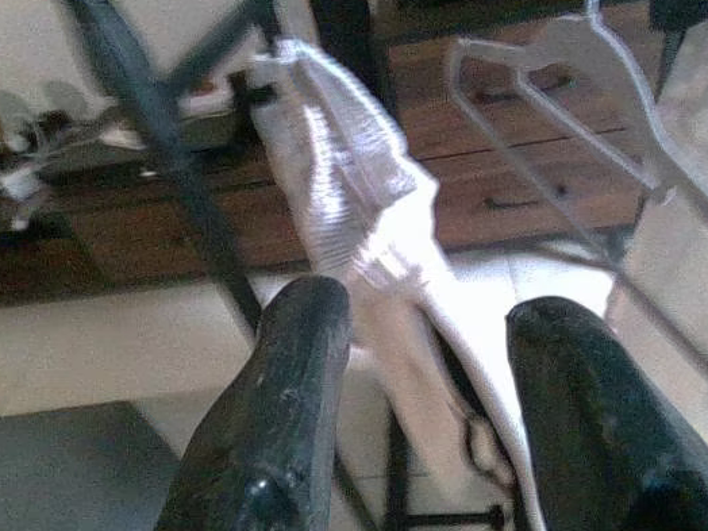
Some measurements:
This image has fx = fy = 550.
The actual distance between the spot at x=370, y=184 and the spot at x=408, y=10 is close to 64 centimetres.
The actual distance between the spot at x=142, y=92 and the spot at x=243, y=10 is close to 19 centimetres.
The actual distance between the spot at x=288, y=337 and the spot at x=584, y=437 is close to 4 centimetres.
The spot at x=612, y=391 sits 7 centimetres from the camera.
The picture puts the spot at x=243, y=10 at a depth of 45 centimetres.
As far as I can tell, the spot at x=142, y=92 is 29 centimetres from the camera.
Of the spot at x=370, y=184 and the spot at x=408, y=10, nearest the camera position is the spot at x=370, y=184.
